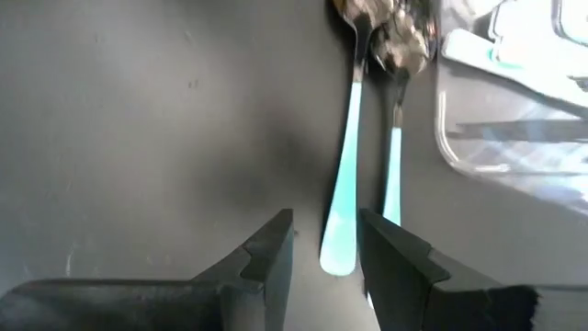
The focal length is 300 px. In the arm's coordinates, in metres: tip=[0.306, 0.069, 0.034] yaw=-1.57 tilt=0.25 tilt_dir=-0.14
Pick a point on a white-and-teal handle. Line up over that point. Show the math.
White-and-teal handle: pixel (340, 239)
Spot straight below the gripper: (315, 200)
Offset right in the image ≈ 0.012 m
Offset up in the image ≈ -0.019 m
Image right, in the arm's axes = (cos(yaw), sin(yaw)) = (cos(-1.57), sin(-1.57)) = (0.001, -1.000)
Image up, in the arm's axes = (-sin(yaw), cos(yaw)) = (1.000, 0.001)
Move = offset right * image right + offset up * image up = 0.012 * (0.001, -1.000) + (-0.019) * (1.000, 0.001) = (-0.019, -0.012) m
Goal = tip + move = (0.306, 0.069) + (-0.019, -0.012) = (0.287, 0.057) m
Distance to move = sqrt((-0.019)^2 + (-0.012)^2) = 0.022 m
Lined up before moving (within 0.02 m)? 0.022 >= 0.02, so no
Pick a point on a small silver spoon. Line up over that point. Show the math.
Small silver spoon: pixel (364, 14)
Spot straight below the gripper: (315, 200)
Offset right in the image ≈ 0.022 m
Offset up in the image ≈ 0.086 m
Image right, in the arm's axes = (cos(yaw), sin(yaw)) = (cos(-1.57), sin(-1.57)) = (0.001, -1.000)
Image up, in the arm's axes = (-sin(yaw), cos(yaw)) = (1.000, 0.001)
Move = offset right * image right + offset up * image up = 0.022 * (0.001, -1.000) + 0.086 * (1.000, 0.001) = (0.086, -0.022) m
Goal = tip + move = (0.306, 0.069) + (0.086, -0.022) = (0.392, 0.047) m
Distance to move = sqrt(0.086^2 + (-0.022)^2) = 0.089 m
Lined up before moving (within 0.02 m)? 0.089 >= 0.02, so no
